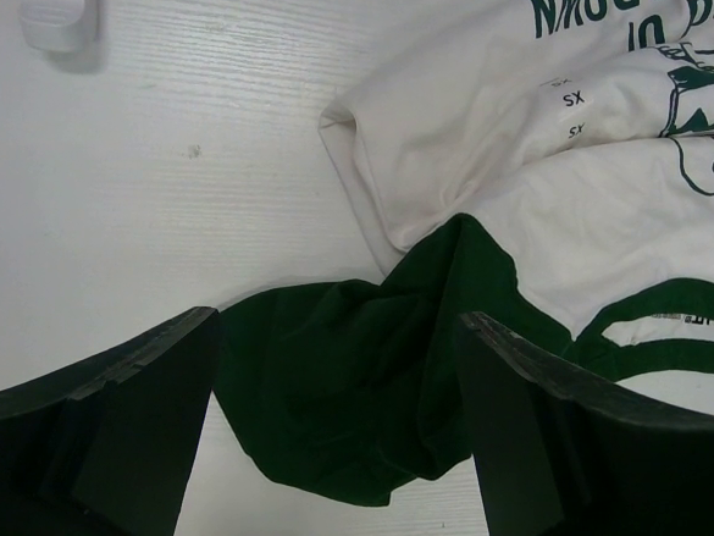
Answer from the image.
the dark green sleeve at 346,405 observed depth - 286 millimetres
